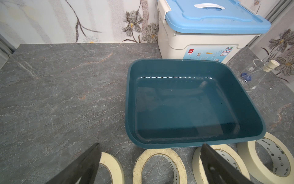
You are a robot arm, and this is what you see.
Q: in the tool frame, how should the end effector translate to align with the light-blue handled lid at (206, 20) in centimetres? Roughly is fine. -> 16 to the right / 12 up
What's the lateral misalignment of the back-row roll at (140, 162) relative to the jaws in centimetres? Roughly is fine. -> 2 to the left
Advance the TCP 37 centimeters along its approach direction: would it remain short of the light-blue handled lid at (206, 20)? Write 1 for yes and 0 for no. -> 0
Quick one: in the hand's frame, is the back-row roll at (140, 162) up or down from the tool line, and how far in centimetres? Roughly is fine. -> 14 down
